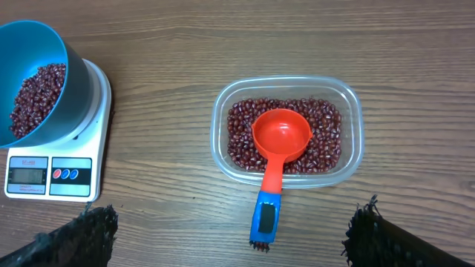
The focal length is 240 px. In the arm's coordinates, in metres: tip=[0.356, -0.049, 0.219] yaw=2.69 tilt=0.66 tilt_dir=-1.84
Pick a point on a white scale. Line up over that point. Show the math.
White scale: pixel (53, 169)
Spot straight below the gripper: (256, 201)
Offset right in the image ≈ -0.304 m
Offset up in the image ≈ 0.035 m
Image right, in the arm's axes = (cos(yaw), sin(yaw)) = (cos(2.69), sin(2.69)) = (-0.900, 0.436)
Image up, in the arm's axes = (-sin(yaw), cos(yaw)) = (-0.436, -0.900)
Move = offset right × image right + offset up × image up = -0.304 × (-0.900, 0.436) + 0.035 × (-0.436, -0.900) = (0.258, -0.164) m
Target = tip + move = (0.356, -0.049) + (0.258, -0.164) = (0.614, -0.213) m
Length of the move = √(0.258² + (-0.164)²) = 0.306 m
Already lined up (within 0.02 m)? 0.306 ≥ 0.02, so no
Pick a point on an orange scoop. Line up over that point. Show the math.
Orange scoop: pixel (280, 127)
Spot straight below the gripper: (256, 201)
Offset right in the image ≈ 0.027 m
Offset up in the image ≈ 0.086 m
Image right, in the arm's axes = (cos(yaw), sin(yaw)) = (cos(2.69), sin(2.69)) = (-0.900, 0.436)
Image up, in the arm's axes = (-sin(yaw), cos(yaw)) = (-0.436, -0.900)
Move = offset right × image right + offset up × image up = 0.027 × (-0.900, 0.436) + 0.086 × (-0.436, -0.900) = (-0.062, -0.066) m
Target = tip + move = (0.356, -0.049) + (-0.062, -0.066) = (0.294, -0.115) m
Length of the move = √((-0.062)² + (-0.066)²) = 0.091 m
Already lined up (within 0.02 m)? 0.091 ≥ 0.02, so no
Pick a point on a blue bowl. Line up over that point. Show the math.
Blue bowl: pixel (33, 47)
Spot straight below the gripper: (256, 201)
Offset right in the image ≈ -0.322 m
Offset up in the image ≈ 0.206 m
Image right, in the arm's axes = (cos(yaw), sin(yaw)) = (cos(2.69), sin(2.69)) = (-0.900, 0.436)
Image up, in the arm's axes = (-sin(yaw), cos(yaw)) = (-0.436, -0.900)
Move = offset right × image right + offset up × image up = -0.322 × (-0.900, 0.436) + 0.206 × (-0.436, -0.900) = (0.200, -0.326) m
Target = tip + move = (0.356, -0.049) + (0.200, -0.326) = (0.556, -0.375) m
Length of the move = √(0.200² + (-0.326)²) = 0.382 m
Already lined up (within 0.02 m)? 0.382 ≥ 0.02, so no
